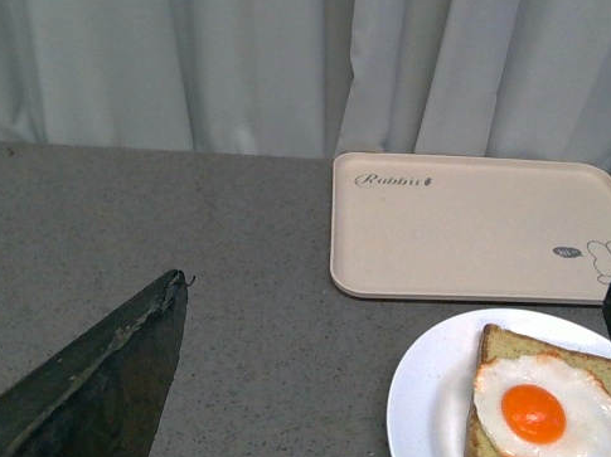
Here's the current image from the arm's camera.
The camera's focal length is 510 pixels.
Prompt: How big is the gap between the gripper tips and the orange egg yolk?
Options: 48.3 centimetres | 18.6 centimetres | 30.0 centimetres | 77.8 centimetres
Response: 30.0 centimetres

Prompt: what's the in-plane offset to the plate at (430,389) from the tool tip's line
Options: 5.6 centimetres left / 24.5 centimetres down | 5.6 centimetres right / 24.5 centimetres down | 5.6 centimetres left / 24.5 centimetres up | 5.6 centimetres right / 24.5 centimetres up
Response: 5.6 centimetres right / 24.5 centimetres down

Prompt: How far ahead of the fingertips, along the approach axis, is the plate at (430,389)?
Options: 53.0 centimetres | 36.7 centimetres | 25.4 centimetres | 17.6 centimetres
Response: 17.6 centimetres

